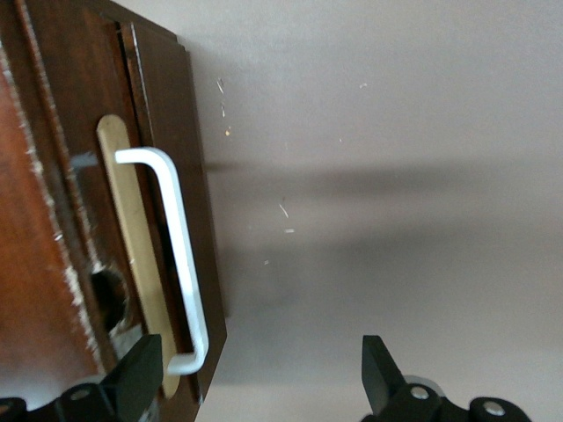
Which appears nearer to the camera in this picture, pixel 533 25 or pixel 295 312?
pixel 533 25

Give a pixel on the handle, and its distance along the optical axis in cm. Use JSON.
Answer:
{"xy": [180, 255], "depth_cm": 22.4}

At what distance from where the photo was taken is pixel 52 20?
0.523 feet

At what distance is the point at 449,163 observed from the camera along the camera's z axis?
1.138 ft

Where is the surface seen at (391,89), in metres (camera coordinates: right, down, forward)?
(0.103, -0.122, 0.328)

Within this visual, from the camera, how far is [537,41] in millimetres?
308

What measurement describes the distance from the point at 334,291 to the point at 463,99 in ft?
0.796

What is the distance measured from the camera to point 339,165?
13.95 inches

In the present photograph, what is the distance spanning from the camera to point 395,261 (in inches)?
15.12

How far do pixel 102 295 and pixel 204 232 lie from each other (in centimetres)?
16.3

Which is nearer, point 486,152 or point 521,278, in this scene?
point 486,152

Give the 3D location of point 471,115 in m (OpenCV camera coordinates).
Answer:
(0.184, -0.097, 0.331)

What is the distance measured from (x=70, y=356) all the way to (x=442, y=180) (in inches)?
13.67

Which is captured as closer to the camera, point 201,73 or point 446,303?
point 201,73

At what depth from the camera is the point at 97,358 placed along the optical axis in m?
0.187

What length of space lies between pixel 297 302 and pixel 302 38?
286 mm

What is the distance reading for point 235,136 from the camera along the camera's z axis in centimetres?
35.2

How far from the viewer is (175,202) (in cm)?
21.2
